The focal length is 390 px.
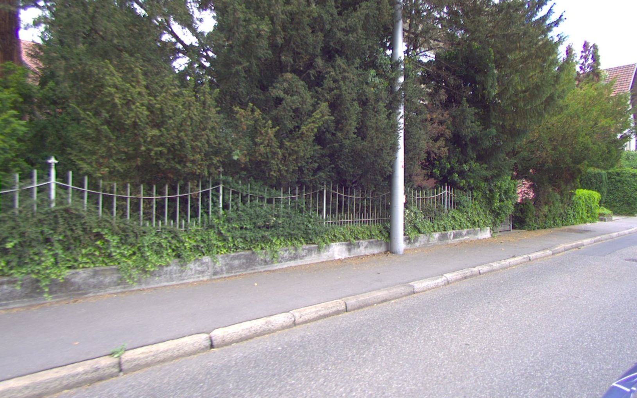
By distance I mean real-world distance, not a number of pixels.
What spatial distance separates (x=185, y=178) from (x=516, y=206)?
12.2 m

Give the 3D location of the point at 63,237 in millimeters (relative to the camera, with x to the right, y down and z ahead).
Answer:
(-3125, 447, 4716)

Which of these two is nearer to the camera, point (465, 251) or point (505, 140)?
point (465, 251)

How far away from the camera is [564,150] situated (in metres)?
12.5

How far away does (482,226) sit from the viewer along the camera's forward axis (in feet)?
37.9

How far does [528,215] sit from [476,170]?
14.3ft

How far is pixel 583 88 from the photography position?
44.7ft

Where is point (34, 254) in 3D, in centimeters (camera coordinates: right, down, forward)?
(-335, 63, 454)

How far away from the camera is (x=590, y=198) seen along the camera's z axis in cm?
1868

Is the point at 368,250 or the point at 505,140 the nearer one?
the point at 368,250

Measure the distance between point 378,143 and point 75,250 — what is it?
204 inches

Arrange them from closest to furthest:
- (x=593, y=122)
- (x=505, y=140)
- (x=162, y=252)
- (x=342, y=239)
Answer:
1. (x=162, y=252)
2. (x=342, y=239)
3. (x=505, y=140)
4. (x=593, y=122)

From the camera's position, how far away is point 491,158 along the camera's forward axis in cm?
1159

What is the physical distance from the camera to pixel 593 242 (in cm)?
1224

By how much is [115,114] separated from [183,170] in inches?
44.7

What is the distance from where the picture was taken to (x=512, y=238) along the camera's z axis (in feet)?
37.5

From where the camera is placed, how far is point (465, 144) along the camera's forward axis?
11.5 metres

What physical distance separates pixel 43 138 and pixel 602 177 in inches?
1012

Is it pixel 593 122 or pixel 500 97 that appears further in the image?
pixel 593 122

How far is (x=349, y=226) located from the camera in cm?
808

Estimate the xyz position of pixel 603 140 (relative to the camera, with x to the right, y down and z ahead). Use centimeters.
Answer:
(934, -184, 1280)

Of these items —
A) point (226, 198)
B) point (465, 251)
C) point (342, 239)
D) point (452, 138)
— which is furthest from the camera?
point (452, 138)

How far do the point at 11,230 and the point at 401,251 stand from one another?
6.73 meters
